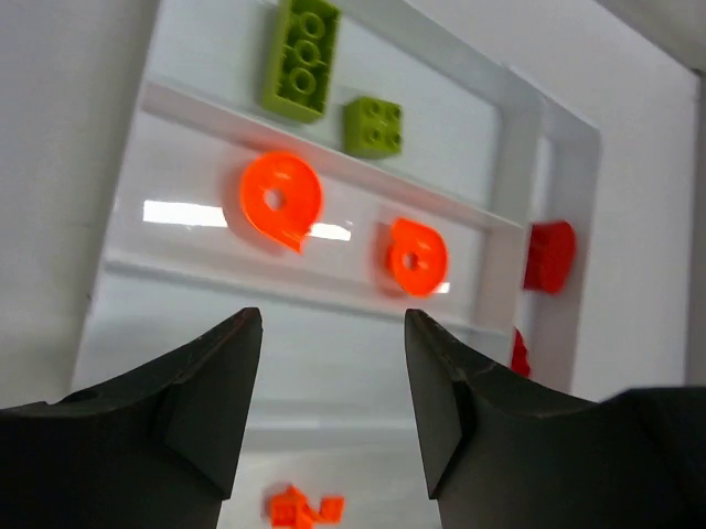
Question: Does the joined lime brick at (373, 120) lie on the left-hand or right-hand side of the gripper?
A: left
B: right
Answer: B: right

Question: What is the projected distance from the fingertips to the joined lime brick at (373, 120) along the approach direction?
A: 16.0 cm
B: 3.9 cm
C: 7.9 cm
Answer: A: 16.0 cm

